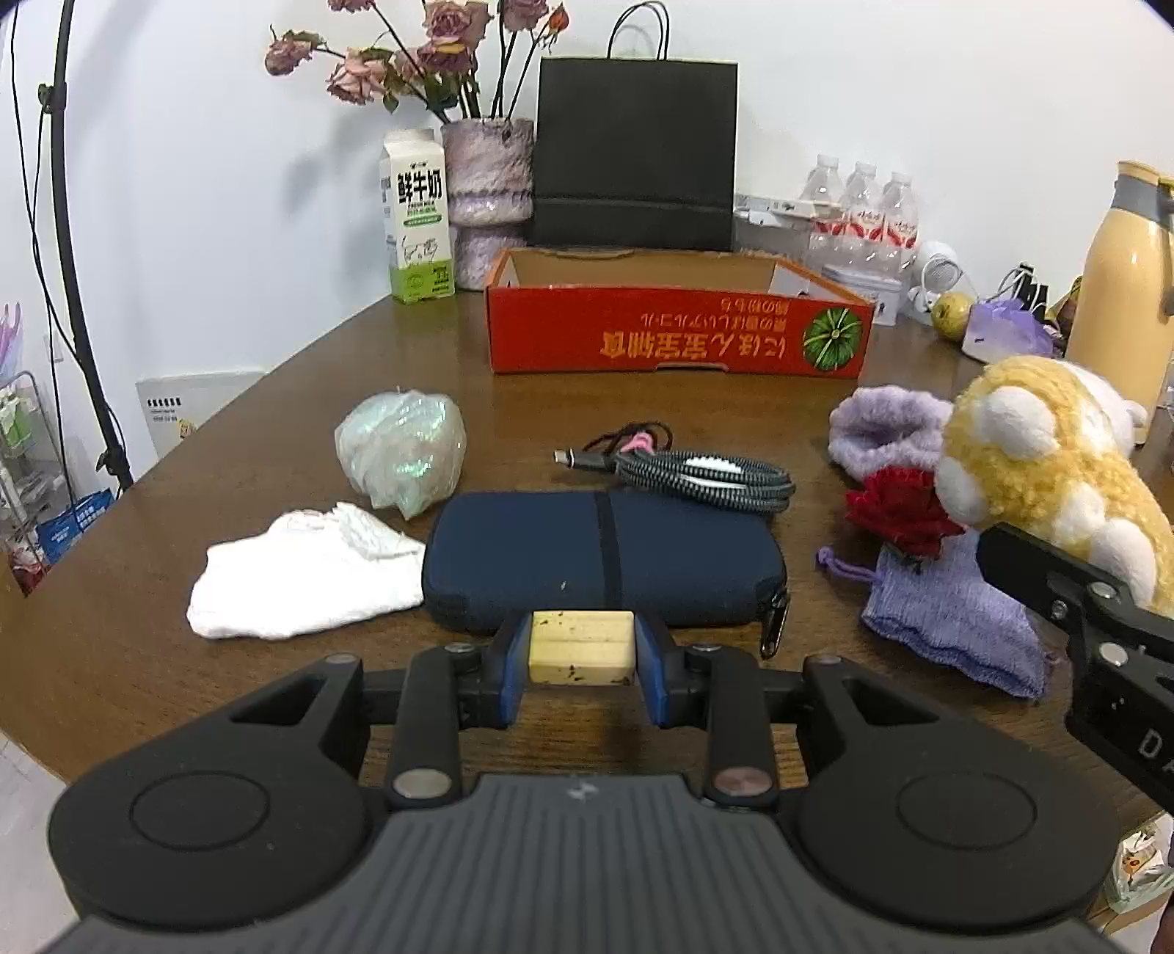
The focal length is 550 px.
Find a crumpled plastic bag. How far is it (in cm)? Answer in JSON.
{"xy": [402, 452], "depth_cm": 23.6}
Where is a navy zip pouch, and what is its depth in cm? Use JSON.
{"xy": [602, 558], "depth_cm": 19.7}
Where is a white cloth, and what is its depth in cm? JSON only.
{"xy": [309, 573], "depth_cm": 21.0}
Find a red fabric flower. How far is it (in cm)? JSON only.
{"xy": [899, 514], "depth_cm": 22.5}
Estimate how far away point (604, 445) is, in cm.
33.0
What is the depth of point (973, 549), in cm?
23.5
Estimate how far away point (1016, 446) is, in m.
0.115
